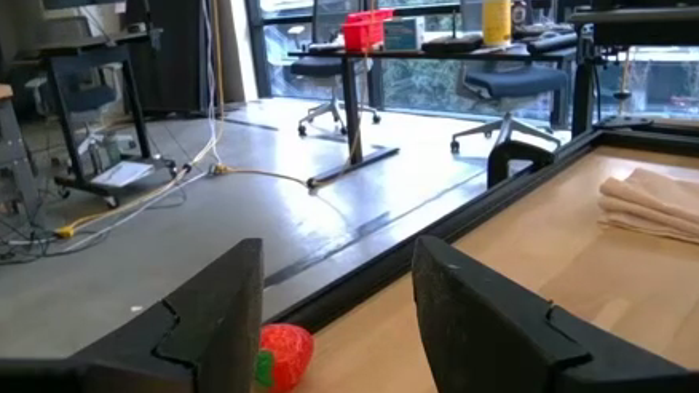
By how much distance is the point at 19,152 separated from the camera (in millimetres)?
2384

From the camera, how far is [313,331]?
0.40m

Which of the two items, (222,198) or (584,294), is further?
(222,198)

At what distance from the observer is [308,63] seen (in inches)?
112.98

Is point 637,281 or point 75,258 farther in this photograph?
point 75,258

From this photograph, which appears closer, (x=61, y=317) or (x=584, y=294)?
(x=584, y=294)

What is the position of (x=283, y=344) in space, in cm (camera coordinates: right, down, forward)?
(-4.4, 9.5, 33.4)

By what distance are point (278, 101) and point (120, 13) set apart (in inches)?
90.29

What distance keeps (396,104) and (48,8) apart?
2.60 meters

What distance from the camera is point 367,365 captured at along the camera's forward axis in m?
0.36

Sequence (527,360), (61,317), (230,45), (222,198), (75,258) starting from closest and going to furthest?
(527,360) → (61,317) → (75,258) → (222,198) → (230,45)

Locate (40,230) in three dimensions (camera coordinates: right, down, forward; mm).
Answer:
(-1685, 190, 2654)

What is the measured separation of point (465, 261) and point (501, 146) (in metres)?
0.63

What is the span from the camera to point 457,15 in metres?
3.73

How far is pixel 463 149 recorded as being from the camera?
136.10 inches

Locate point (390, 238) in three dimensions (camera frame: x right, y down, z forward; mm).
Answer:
(174, 187, 2363)

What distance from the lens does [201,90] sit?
4.73 m

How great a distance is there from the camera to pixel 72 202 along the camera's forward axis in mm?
3082

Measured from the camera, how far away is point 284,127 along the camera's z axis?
4328mm

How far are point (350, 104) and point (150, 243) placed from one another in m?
1.39

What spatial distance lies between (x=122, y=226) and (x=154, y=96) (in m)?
2.36

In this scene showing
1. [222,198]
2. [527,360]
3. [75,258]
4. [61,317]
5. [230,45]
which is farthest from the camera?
[230,45]

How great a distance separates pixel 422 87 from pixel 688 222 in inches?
143.58
